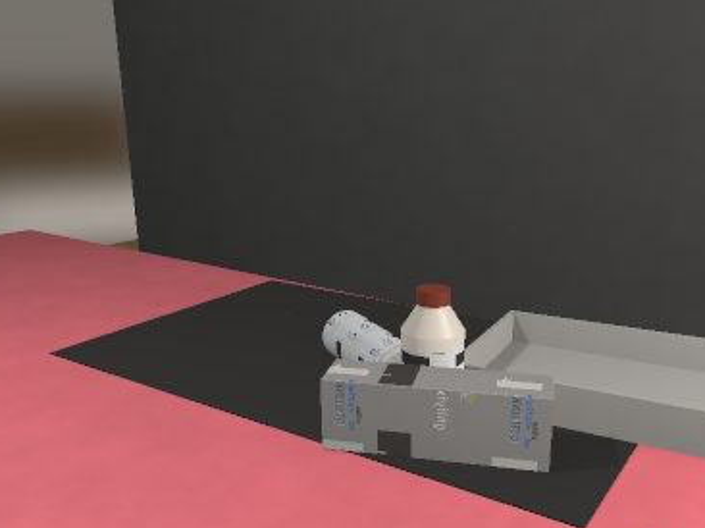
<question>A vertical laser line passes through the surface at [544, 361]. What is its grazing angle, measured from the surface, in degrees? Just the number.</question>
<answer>90</answer>
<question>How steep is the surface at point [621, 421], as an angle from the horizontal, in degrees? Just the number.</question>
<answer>90</answer>
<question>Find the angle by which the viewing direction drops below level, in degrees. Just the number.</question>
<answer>14</answer>
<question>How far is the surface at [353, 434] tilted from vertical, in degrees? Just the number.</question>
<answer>0</answer>
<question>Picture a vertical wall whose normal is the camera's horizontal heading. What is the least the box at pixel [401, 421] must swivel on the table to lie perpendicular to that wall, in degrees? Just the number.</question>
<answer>75</answer>
